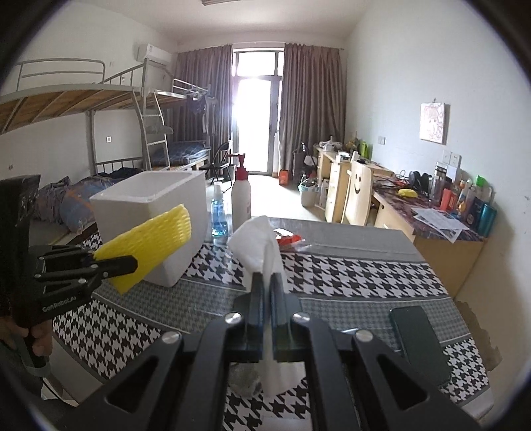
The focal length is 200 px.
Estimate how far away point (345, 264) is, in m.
0.400
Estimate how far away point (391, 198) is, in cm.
84.2
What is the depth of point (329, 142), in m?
2.720
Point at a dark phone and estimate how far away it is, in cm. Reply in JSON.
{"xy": [423, 338], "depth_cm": 20.4}
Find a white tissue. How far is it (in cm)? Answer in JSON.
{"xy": [253, 244], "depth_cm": 13.1}
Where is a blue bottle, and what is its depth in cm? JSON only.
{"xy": [220, 228], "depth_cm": 47.1}
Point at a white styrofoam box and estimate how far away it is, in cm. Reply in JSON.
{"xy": [172, 189], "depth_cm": 28.1}
